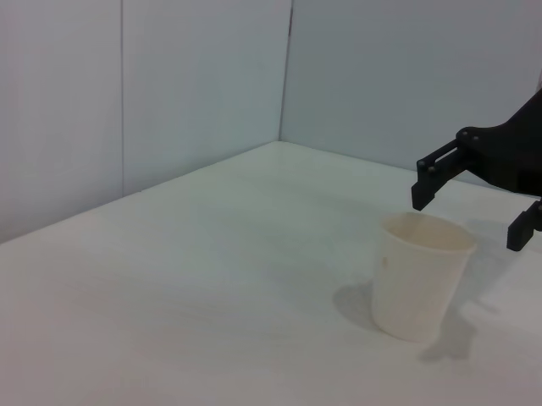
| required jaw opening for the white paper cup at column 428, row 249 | 5.6 cm. |
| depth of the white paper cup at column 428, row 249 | 35.5 cm. |
